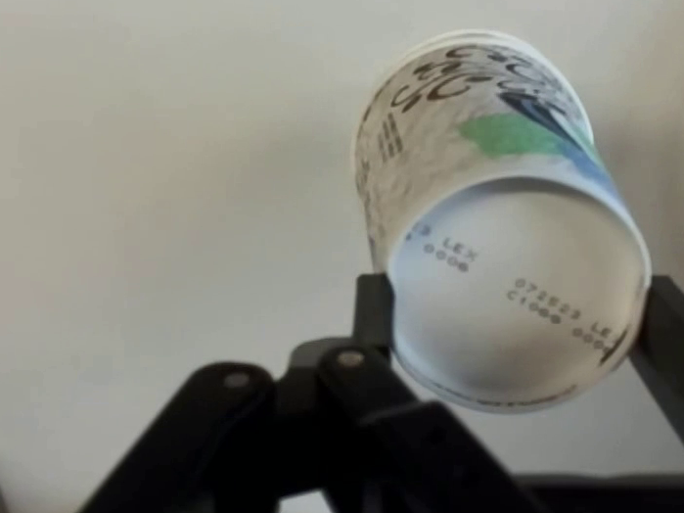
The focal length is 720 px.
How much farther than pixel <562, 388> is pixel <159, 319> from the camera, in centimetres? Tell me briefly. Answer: My estimate is 21 cm.
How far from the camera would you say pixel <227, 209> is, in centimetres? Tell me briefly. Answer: Estimated at 35 cm.
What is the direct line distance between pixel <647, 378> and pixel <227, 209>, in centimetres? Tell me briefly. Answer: Close to 23 cm.
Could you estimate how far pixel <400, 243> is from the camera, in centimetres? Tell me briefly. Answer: About 16 cm from the camera.
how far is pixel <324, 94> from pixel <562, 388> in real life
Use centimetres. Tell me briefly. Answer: approx 19 cm
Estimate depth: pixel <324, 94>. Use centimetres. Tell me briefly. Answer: 32 cm, roughly.
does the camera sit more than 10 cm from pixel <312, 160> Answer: yes
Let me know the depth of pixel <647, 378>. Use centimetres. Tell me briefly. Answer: Close to 16 cm.
